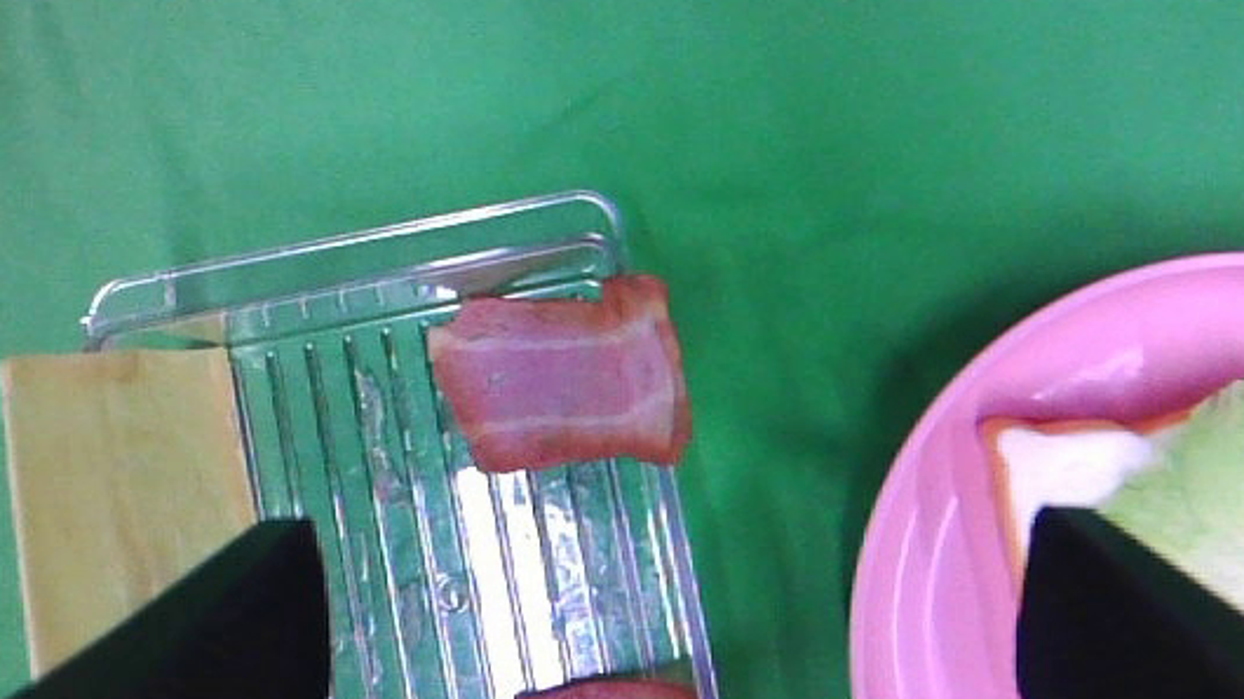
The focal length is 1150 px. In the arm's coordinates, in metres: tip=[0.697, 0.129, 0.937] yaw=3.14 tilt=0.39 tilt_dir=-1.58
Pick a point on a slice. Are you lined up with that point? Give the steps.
Slice: pixel (545, 381)
Where the gripper would land: (651, 434)
Error right in the picture ≈ -0.029 m
Error up in the picture ≈ 0.011 m
Picture right, in the arm's axes = (cos(yaw), sin(yaw)) = (cos(3.14), sin(3.14)) = (-1.000, 0.002)
Picture up, in the arm's axes = (-sin(yaw), cos(yaw)) = (-0.002, -1.000)
Move = error right × picture right + error up × picture up = -0.029 × (-1.000, 0.002) + 0.011 × (-0.002, -1.000) = (0.029, -0.011) m
New position = tip + move = (0.697, 0.129) + (0.029, -0.011) = (0.726, 0.118) m
Distance to move = √(0.029² + (-0.011)²) = 0.031 m
Lined up (within 0.02 m)? 0.031 ≥ 0.02, so no
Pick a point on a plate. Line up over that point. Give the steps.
Plate: pixel (1151, 338)
Where the gripper would land: (651, 434)
Error right in the picture ≈ 0.136 m
Error up in the picture ≈ 0.026 m
Picture right, in the arm's axes = (cos(yaw), sin(yaw)) = (cos(3.14), sin(3.14)) = (-1.000, 0.002)
Picture up, in the arm's axes = (-sin(yaw), cos(yaw)) = (-0.002, -1.000)
Move = error right × picture right + error up × picture up = 0.136 × (-1.000, 0.002) + 0.026 × (-0.002, -1.000) = (-0.136, -0.026) m
New position = tip + move = (0.697, 0.129) + (-0.136, -0.026) = (0.561, 0.103) m
Distance to move = √((-0.136)² + (-0.026)²) = 0.138 m
Lined up before the move (within 0.02 m)? 0.138 ≥ 0.02, so no
